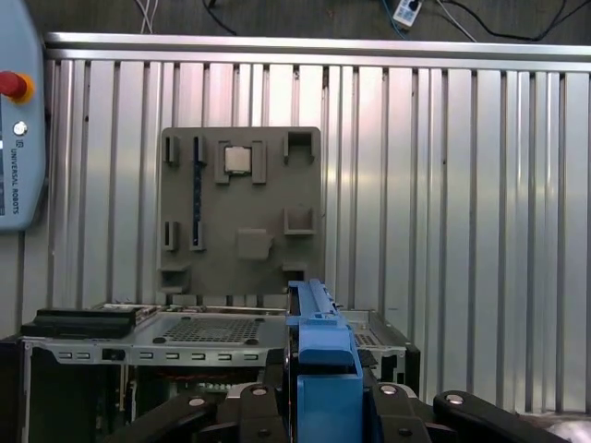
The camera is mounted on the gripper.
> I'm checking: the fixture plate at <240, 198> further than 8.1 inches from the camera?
Yes
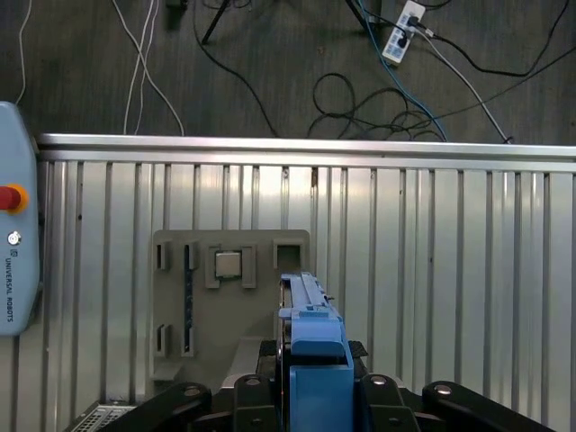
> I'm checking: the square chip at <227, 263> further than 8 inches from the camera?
Yes
